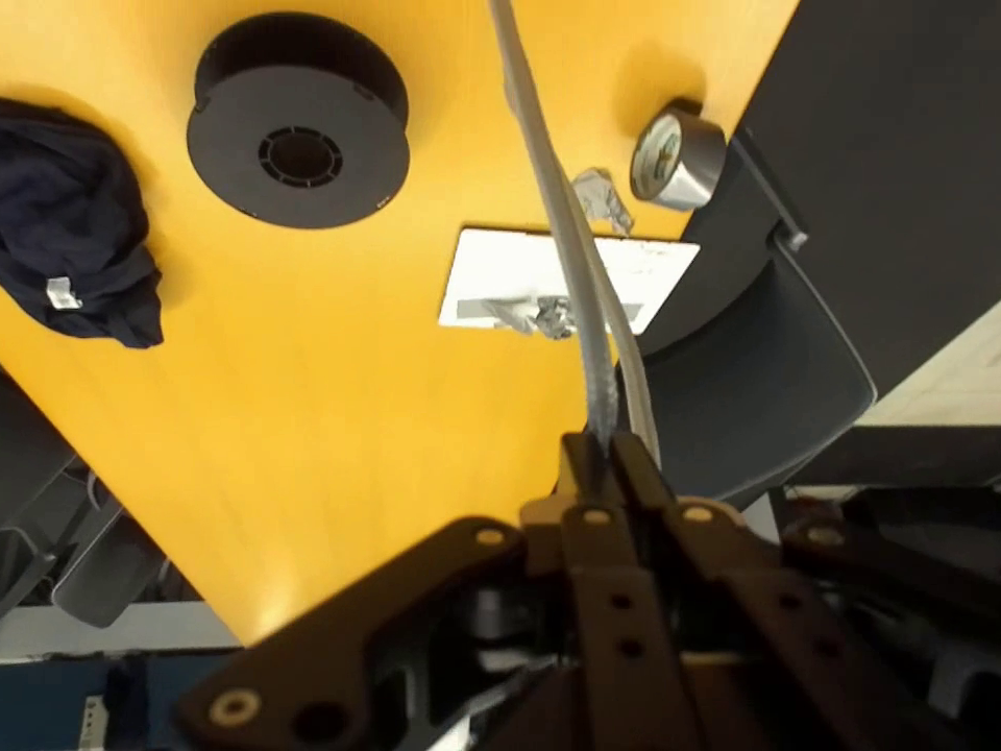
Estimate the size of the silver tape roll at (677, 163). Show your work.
Actual size ≈ 8.8 cm
Edge pixels: (663, 205), (693, 114)
Apparent size = √((693 - 663)² + (205 - 114)²) = 96 px
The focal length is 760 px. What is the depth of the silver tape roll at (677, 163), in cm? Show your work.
Distance from the camera = focal length · actual size / apparent size = 760 · 8.8 / 96 = 69.7 cm
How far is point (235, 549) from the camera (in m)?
1.906
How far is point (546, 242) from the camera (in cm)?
94.2
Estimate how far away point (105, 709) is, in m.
4.008
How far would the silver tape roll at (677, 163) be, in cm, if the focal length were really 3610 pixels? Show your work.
Distance from the camera = focal length · actual size / apparent size = 3610 · 8.8 / 96 = 330.9 cm
